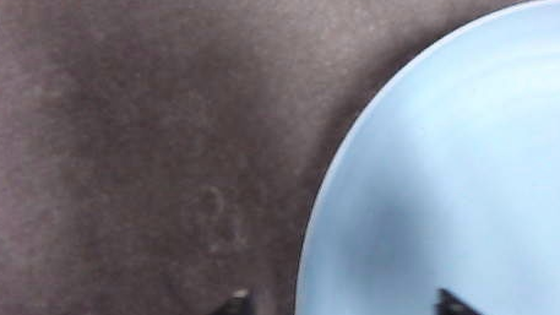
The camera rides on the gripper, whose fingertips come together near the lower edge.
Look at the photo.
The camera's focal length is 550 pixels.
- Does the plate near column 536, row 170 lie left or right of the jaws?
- The plate near column 536, row 170? right.
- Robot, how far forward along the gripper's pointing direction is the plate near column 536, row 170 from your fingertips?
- Still 3.2 in.
